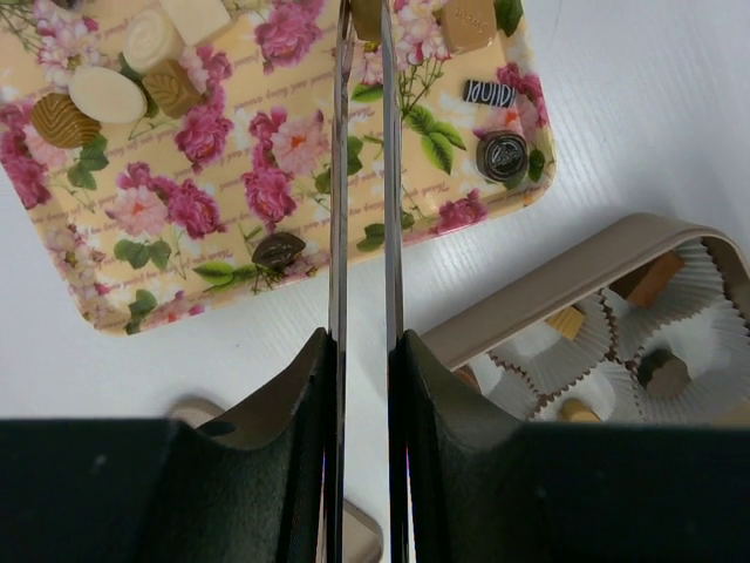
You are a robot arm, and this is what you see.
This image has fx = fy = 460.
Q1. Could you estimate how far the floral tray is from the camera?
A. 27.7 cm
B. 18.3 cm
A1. A

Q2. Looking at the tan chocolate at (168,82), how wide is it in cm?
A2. 2.1 cm

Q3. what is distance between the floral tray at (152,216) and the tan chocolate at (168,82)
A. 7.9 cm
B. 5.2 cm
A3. A

